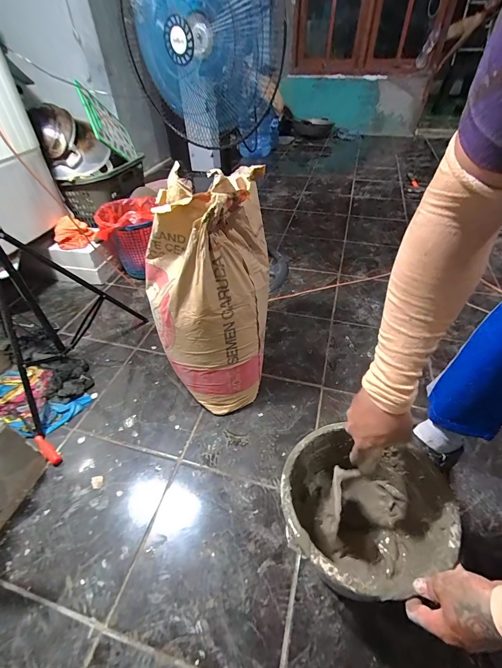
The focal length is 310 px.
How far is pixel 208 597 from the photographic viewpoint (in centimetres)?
56.0

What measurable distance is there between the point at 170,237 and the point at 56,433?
59.2 cm

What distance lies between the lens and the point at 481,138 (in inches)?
9.57

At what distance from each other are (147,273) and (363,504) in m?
0.673

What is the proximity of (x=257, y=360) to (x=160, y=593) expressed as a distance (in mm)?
512

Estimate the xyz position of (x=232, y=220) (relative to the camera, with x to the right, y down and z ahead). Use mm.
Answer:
(-40, -240, 655)

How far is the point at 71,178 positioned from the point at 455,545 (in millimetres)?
1571

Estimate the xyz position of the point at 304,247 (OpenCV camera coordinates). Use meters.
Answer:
(0.253, -0.413, 1.470)

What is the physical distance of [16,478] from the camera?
0.670 metres

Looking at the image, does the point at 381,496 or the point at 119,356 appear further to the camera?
the point at 119,356

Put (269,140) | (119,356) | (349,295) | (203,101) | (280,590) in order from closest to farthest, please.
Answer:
(280,590) < (203,101) < (119,356) < (349,295) < (269,140)

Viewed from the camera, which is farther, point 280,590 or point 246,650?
point 280,590

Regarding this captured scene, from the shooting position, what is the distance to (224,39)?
2.261 feet

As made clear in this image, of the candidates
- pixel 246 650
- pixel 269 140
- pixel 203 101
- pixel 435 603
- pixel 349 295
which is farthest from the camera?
pixel 269 140

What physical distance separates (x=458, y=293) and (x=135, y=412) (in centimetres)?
78.3

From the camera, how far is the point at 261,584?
571 mm

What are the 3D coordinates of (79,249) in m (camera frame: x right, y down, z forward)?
(-0.665, -0.330, 1.201)

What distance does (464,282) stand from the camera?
0.329 meters

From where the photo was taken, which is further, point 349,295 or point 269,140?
point 269,140

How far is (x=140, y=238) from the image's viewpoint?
1.147 meters

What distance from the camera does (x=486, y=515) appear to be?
25.25 inches

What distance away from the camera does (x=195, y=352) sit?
2.402 feet

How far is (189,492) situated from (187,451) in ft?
0.315
